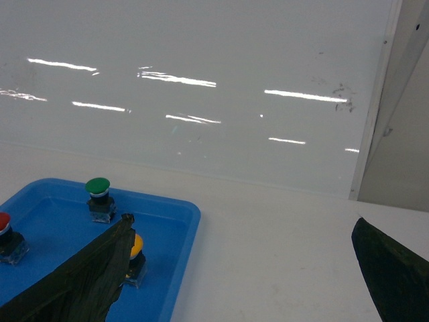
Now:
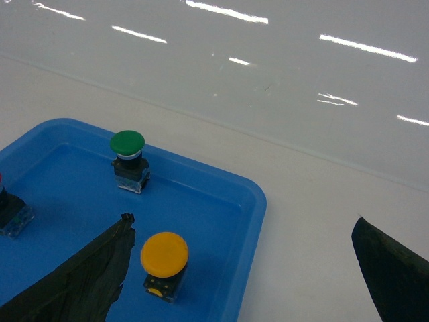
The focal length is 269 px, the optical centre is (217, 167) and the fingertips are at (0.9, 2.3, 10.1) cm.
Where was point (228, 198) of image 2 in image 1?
[175, 217]
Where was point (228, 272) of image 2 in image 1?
[174, 262]
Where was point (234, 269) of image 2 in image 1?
[178, 258]
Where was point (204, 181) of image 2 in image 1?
[156, 207]
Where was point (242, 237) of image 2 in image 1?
[184, 238]
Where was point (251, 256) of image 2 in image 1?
[189, 248]
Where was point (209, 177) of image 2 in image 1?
[159, 204]
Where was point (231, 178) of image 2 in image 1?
[175, 202]
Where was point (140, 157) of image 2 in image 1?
[107, 195]
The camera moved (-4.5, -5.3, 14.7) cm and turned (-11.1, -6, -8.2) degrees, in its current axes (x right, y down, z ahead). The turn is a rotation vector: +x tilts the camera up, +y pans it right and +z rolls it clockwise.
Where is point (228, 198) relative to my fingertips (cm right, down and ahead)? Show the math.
In image 1: (175, 217)
Lens distortion: small
Without the rotation = (175, 217) rotated by (11.1, 6, 8.2) degrees = (201, 160)
Disparity in y = 160 - 198 = -38 px
Pixels from centre = 160 - 167 = -7 px
Depth = (focal length * move down - pixels from centre * move ahead) / disparity = (269 * (-5.3) - (-7) * 14.7) / (-38) = (-1425.7 - (-102.9)) / (-38) = -1322.8 / (-38) = 34.8 cm
Right of the camera = (x - centre x) * depth / focal length = (228 - 217) * 34.8 / 269 = 1.4 cm
Down from the camera = (y - centre y) * depth / focal length = (198 - 167) * 34.8 / 269 = 4.0 cm
Offset = (right, down, depth) - fingertips = (1.4, 4.0, 34.8) - (0.9, 2.3, 10.1) = (0.5, 1.7, 24.7) cm
Would closing now pinch that exact spot? no
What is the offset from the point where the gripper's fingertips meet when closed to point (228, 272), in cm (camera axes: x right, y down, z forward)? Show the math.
In image 1: (174, 262)
Lens distortion: small
Without the rotation = (174, 262) rotated by (11.1, 6, 8.2) degrees = (195, 201)
Disparity in y = 201 - 272 = -71 px
Pixels from centre = 201 - 167 = 34 px
Depth = (focal length * move down - pixels from centre * move ahead) / disparity = (269 * (-5.3) - 34 * 14.7) / (-71) = (-1425.7 - 499.8) / (-71) = -1925.5 / (-71) = 27.1 cm
Right of the camera = (x - centre x) * depth / focal length = (228 - 217) * 27.1 / 269 = 1.1 cm
Down from the camera = (y - centre y) * depth / focal length = (272 - 167) * 27.1 / 269 = 10.6 cm
Offset = (right, down, depth) - fingertips = (1.1, 10.6, 27.1) - (0.9, 2.3, 10.1) = (0.2, 8.3, 17.0) cm
Would closing now pinch that exact spot? no
